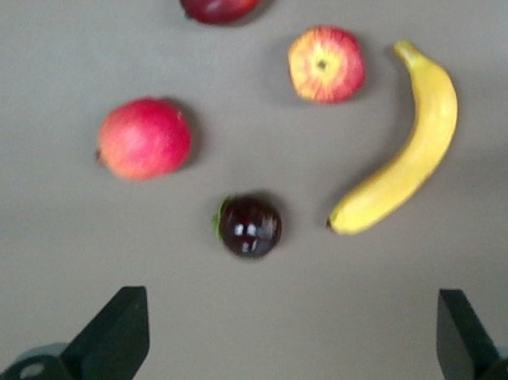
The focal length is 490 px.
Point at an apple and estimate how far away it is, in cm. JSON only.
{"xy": [326, 61], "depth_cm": 41.6}
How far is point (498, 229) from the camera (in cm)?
49.4
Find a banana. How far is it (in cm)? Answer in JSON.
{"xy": [390, 186], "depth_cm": 45.5}
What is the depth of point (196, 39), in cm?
47.9
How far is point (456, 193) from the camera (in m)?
0.491
